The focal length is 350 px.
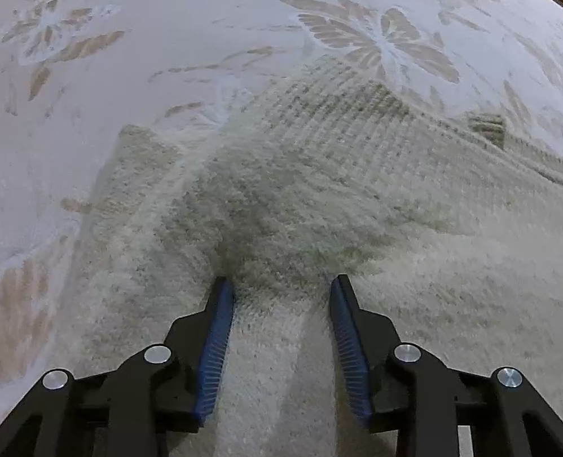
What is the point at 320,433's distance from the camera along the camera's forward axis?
9.2 centimetres

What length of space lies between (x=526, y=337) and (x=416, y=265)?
5.6 centimetres

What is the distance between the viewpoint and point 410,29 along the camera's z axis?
238mm

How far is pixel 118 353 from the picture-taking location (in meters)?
0.09

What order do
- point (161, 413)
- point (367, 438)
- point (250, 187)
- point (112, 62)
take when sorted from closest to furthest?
point (161, 413) < point (367, 438) < point (250, 187) < point (112, 62)

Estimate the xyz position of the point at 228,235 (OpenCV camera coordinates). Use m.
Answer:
(-0.017, 0.002, 0.110)

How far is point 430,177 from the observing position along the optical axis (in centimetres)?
13.8

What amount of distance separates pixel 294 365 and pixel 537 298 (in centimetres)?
10.1

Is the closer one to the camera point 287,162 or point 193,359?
point 193,359

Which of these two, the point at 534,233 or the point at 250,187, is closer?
the point at 250,187

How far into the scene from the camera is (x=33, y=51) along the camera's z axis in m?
0.17

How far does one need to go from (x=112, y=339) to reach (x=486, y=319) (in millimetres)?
123

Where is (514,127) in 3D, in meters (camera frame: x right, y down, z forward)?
(0.170, -0.071, 0.205)

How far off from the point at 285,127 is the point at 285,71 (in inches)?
3.15

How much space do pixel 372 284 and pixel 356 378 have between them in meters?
0.04

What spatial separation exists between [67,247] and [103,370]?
66 millimetres

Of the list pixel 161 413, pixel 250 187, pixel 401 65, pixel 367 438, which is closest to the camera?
pixel 161 413

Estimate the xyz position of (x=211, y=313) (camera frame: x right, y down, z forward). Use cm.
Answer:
(-1.9, 2.4, 9.4)

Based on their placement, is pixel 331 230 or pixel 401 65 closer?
pixel 331 230

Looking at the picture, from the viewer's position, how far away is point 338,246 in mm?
117

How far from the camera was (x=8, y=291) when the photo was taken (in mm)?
113

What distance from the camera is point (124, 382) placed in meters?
0.07

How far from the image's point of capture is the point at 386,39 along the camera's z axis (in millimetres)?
224
